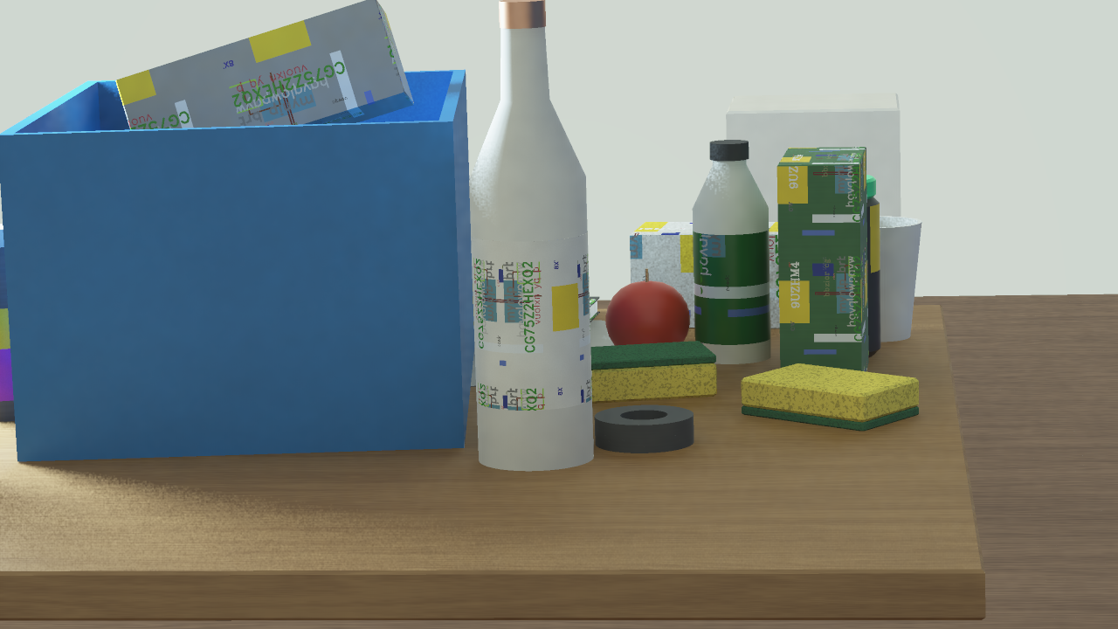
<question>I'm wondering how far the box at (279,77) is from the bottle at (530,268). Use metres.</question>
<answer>0.36</answer>
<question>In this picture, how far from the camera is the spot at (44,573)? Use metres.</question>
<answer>1.67</answer>
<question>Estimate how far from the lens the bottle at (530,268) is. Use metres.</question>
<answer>1.87</answer>
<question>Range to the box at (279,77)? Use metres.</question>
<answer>2.14</answer>
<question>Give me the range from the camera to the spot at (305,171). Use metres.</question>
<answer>1.93</answer>
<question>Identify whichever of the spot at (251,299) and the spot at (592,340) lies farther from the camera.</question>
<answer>spot at (592,340)</answer>
